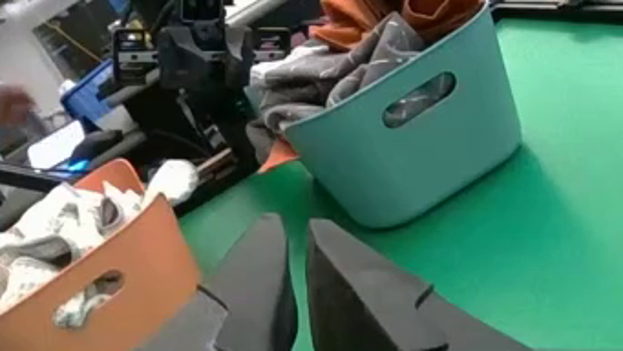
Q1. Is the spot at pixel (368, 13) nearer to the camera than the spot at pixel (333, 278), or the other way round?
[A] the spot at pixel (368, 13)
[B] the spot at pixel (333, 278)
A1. [B] the spot at pixel (333, 278)

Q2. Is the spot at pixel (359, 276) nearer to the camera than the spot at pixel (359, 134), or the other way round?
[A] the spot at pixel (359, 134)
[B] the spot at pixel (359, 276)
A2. [B] the spot at pixel (359, 276)

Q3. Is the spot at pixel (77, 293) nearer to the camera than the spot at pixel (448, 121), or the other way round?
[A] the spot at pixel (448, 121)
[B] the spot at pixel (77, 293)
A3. [B] the spot at pixel (77, 293)

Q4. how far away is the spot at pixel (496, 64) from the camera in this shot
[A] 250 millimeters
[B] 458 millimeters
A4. [B] 458 millimeters

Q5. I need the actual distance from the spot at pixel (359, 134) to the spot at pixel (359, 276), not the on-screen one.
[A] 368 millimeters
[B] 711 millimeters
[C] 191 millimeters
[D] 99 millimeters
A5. [A] 368 millimeters

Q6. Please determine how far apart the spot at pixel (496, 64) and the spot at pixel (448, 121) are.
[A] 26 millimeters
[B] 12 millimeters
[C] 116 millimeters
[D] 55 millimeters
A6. [D] 55 millimeters

